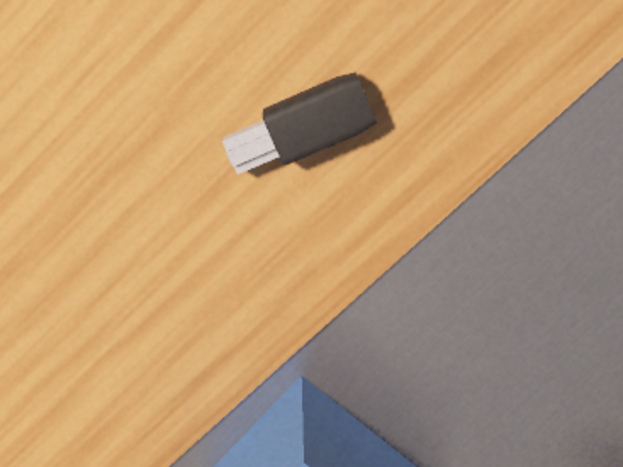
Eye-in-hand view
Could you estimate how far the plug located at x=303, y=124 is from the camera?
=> 33.6 centimetres
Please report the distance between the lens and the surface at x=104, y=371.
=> 37.5 centimetres
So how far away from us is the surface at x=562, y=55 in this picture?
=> 34.6 centimetres
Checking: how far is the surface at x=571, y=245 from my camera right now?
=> 36.7 centimetres
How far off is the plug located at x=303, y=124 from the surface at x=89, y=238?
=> 8.4 centimetres
